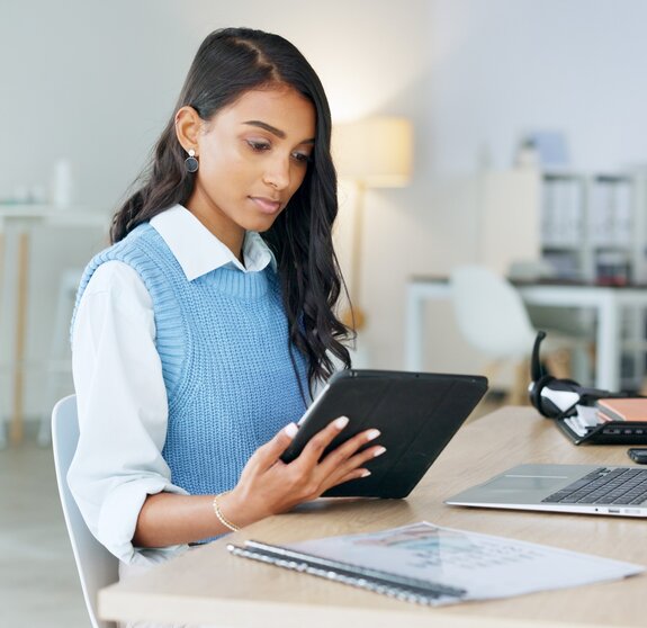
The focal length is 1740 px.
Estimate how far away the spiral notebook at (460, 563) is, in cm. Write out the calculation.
Edges: (229, 547), (640, 571)
Physical size ≈ 32.7 cm
Size in pixels = √((640 − 229)² + (571 − 547)²) = 412 px
Distance from the camera = focal length × physical size / size in pixels = 1740 × 32.7 / 412 = 138.1 cm
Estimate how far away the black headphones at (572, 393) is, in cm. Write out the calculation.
Edges: (538, 331), (618, 396)
Physical size ≈ 16.4 cm
Size in pixels = √((618 − 538)² + (396 − 331)²) = 103 px
Distance from the camera = focal length × physical size / size in pixels = 1740 × 16.4 / 103 = 277.0 cm
